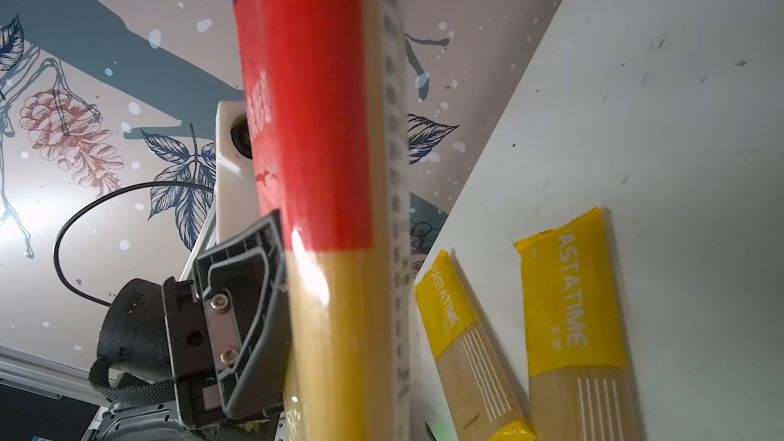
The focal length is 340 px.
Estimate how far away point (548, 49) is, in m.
0.54
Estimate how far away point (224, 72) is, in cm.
55.4
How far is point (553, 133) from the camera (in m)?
0.46
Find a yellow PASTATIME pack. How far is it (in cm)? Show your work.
Location: (566, 267)
Edge pixels: (561, 227), (577, 365)
Size in pixels = sqrt((577 - 561)^2 + (365 - 227)^2) = 139 px
True size: about 13.5 cm
Distance from the camera = focal length * true size / size in pixels = 340 * 13.5 / 139 = 33.0 cm
